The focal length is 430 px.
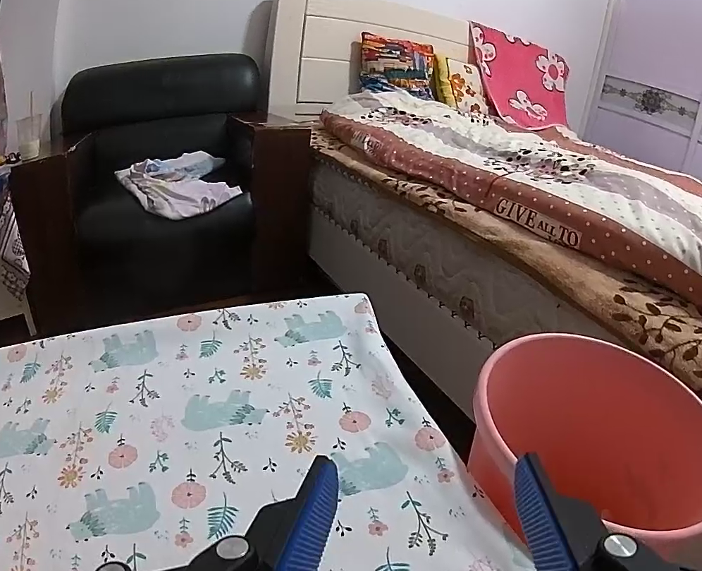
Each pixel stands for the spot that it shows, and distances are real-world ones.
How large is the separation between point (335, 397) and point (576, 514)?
261 millimetres

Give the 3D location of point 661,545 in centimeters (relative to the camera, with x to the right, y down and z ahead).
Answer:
(17.5, 14.6, 16.8)

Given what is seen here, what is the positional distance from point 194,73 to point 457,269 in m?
1.370

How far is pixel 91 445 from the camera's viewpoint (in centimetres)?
26.0

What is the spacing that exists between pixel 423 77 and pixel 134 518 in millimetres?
2011

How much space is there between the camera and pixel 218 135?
1546 millimetres

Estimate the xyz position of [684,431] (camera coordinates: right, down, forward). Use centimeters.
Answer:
(29.5, 12.2, 28.7)

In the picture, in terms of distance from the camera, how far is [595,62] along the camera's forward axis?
2519 millimetres

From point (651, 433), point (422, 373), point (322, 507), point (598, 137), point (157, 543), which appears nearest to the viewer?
point (322, 507)

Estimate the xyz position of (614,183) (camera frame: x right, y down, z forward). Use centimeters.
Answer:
(47.3, -20.8, 68.3)

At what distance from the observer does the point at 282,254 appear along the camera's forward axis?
4.584 feet

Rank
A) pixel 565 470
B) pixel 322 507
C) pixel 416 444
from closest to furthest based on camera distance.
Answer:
pixel 322 507 → pixel 416 444 → pixel 565 470

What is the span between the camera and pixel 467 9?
196.0cm

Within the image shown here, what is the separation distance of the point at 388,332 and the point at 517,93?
1.778 m

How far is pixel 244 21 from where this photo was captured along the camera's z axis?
1622 mm

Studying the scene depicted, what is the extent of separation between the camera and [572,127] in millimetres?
2689

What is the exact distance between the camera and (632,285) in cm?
54.5

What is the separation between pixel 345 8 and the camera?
5.437ft

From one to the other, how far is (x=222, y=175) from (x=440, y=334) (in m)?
0.897

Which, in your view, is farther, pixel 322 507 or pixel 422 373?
pixel 422 373

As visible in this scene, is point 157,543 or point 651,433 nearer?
point 157,543

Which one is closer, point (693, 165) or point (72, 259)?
point (72, 259)

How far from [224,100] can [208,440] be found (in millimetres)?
1605
